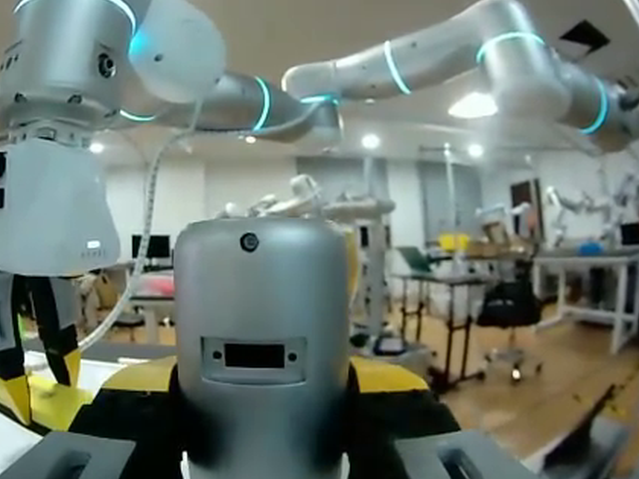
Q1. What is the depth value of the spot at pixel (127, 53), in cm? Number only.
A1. 16

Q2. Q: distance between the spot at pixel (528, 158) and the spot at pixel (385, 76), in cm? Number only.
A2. 608

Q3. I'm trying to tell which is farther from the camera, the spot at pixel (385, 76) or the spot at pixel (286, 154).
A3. spot at pixel (286, 154)

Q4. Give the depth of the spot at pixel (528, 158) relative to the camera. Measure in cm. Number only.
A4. 502

